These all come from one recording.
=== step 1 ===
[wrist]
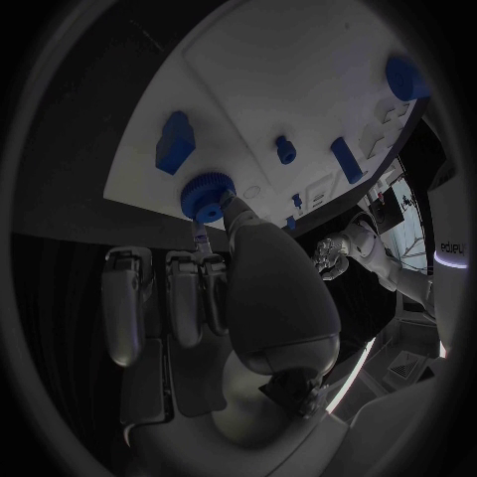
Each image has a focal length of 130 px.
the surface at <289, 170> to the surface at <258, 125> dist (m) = 0.07
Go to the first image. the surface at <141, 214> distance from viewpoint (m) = 0.14
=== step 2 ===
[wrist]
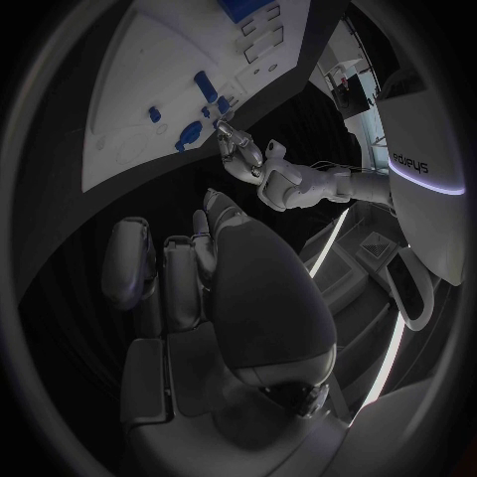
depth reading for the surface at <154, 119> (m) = 0.13
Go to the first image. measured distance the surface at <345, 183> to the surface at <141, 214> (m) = 0.37
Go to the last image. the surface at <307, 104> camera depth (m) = 0.89
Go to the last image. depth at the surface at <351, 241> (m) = 2.13
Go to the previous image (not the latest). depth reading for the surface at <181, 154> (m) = 0.06
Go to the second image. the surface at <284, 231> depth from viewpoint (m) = 1.17
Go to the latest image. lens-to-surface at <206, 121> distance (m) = 0.30
